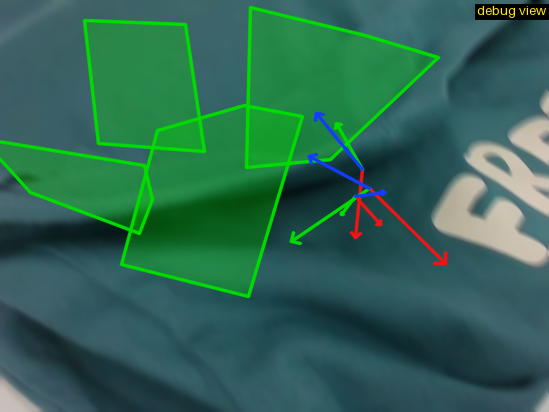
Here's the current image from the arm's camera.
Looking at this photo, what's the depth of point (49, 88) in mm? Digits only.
328
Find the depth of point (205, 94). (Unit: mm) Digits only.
325
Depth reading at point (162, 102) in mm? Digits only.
320
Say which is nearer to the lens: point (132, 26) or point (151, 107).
point (151, 107)
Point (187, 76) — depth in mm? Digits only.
336
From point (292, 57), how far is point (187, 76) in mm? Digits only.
64
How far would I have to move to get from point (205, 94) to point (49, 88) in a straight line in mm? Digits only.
88
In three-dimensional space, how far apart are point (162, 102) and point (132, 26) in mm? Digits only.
79
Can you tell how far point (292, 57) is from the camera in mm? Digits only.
348
